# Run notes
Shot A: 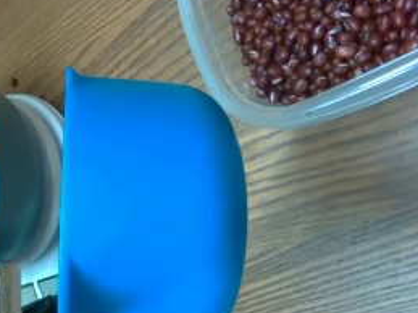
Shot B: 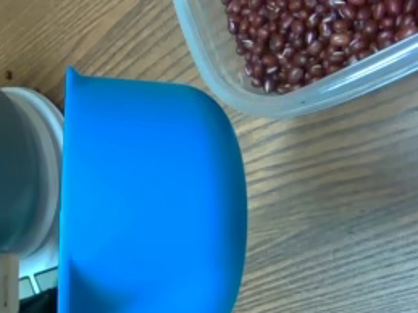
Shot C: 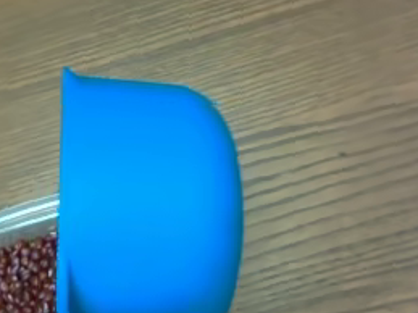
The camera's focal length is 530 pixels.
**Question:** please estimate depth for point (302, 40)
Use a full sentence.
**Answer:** Measured from the camera, point (302, 40) is 40.9 cm away.

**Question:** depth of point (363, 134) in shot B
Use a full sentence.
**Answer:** Point (363, 134) in shot B sits 31.3 cm from the camera.

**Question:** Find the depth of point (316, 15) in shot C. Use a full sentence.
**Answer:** Judging by eye, point (316, 15) in shot C is 41.5 cm from the camera.

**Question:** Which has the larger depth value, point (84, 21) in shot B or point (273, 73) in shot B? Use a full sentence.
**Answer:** Comparing point (84, 21) in shot B with point (273, 73) in shot B, the object at greater depth is point (84, 21) in shot B.

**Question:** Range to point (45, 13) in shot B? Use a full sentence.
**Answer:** Judging by eye, point (45, 13) in shot B is 42.3 cm from the camera.

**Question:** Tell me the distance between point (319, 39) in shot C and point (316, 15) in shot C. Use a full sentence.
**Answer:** The straight-line distance between point (319, 39) in shot C and point (316, 15) in shot C is 1.9 cm.

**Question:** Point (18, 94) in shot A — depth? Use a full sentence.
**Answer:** Point (18, 94) in shot A appears at a camera distance of 41.7 cm.

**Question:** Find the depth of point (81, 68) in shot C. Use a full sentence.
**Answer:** The depth at point (81, 68) in shot C is 39.9 cm.

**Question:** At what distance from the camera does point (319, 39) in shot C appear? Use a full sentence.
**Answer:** The camera sees point (319, 39) in shot C at a depth of 41.0 cm.

